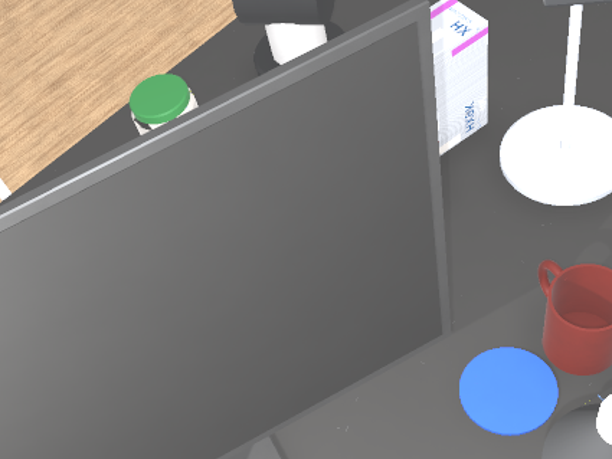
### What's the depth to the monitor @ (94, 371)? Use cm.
54.1 cm

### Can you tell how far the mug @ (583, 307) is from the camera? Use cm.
87.9 cm

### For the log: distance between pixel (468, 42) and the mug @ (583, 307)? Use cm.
31.8 cm

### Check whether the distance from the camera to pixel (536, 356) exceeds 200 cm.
No

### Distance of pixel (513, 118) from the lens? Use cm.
107.2 cm

